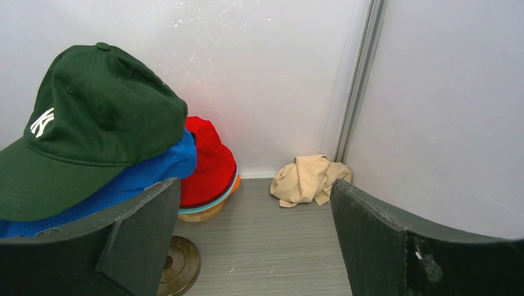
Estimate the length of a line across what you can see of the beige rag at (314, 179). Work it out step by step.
Real span ≈ 23.5 cm
Opposite edges: (272, 182), (351, 177)
Span in pixels = sqrt((351 - 272)^2 + (182 - 177)^2) = 79 px
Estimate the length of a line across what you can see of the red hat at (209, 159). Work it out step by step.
Real span ≈ 18.5 cm
Opposite edges: (206, 203), (212, 125)
Span in pixels = sqrt((212 - 206)^2 + (203 - 125)^2) = 78 px
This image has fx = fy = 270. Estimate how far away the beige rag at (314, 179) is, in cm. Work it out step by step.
Depth = focal length * real span / span in pixels = 270 * 23.5 / 79 = 80.3 cm
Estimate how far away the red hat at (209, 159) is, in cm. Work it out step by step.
Depth = focal length * real span / span in pixels = 270 * 18.5 / 78 = 64.0 cm
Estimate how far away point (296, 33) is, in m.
0.628
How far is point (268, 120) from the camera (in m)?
0.768
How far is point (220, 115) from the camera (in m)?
0.746
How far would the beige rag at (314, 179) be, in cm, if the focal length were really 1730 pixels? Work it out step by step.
Depth = focal length * real span / span in pixels = 1730 * 23.5 / 79 = 514.6 cm
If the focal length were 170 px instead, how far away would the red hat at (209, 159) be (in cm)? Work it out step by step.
Depth = focal length * real span / span in pixels = 170 * 18.5 / 78 = 40.3 cm
